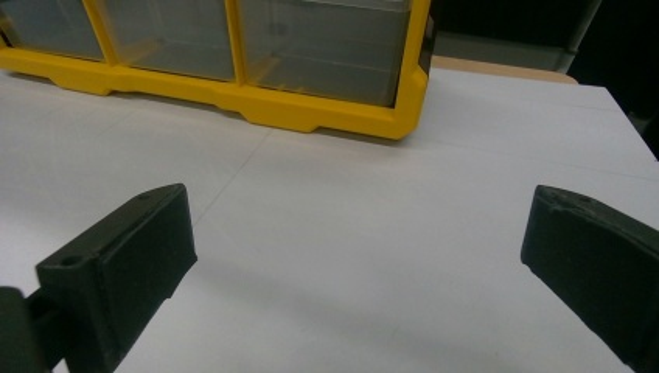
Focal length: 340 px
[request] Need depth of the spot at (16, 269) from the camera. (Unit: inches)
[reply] 6.3 inches
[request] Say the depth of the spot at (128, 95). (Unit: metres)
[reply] 0.296 metres
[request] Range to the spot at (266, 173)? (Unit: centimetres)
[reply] 22.1 centimetres
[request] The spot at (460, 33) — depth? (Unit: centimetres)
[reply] 130.3 centimetres
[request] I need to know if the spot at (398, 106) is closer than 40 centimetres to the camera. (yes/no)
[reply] yes
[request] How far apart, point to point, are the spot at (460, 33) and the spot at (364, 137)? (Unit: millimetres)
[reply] 1285 millimetres
